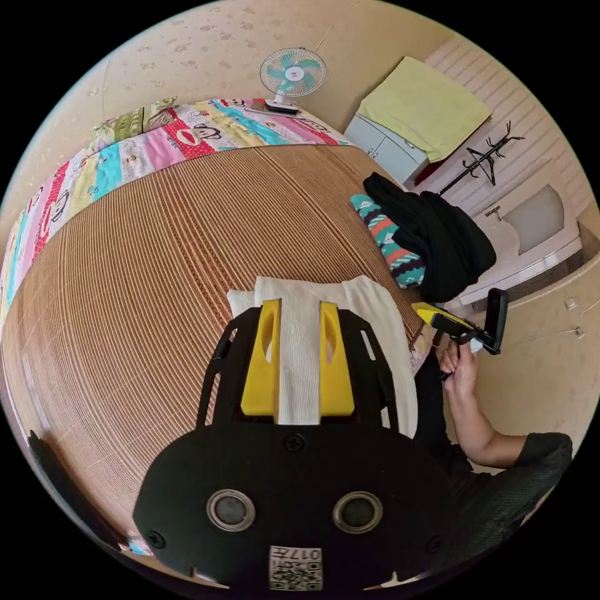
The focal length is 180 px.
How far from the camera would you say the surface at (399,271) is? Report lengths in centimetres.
46.9 cm.
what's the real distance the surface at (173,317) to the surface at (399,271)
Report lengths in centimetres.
57.8 cm.
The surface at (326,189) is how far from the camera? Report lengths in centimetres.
54.9 cm.
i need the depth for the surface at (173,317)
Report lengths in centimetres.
28.8 cm.
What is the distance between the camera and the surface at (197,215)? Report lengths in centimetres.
36.2 cm.
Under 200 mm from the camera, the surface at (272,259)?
No.
